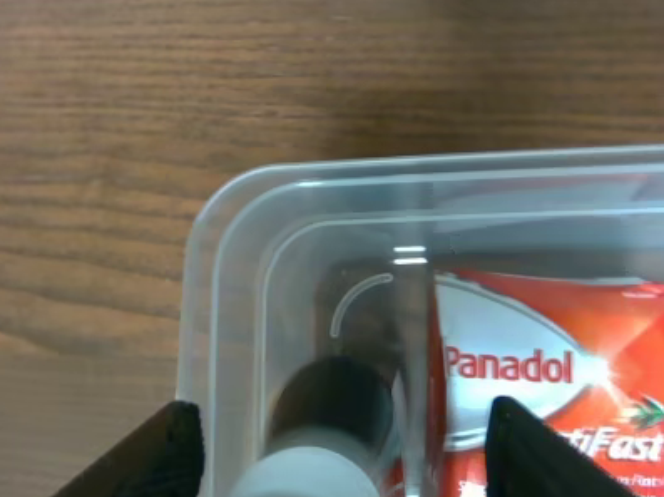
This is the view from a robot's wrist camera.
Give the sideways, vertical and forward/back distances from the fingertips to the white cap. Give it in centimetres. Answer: Left 0.3 centimetres, down 0.2 centimetres, back 1.2 centimetres
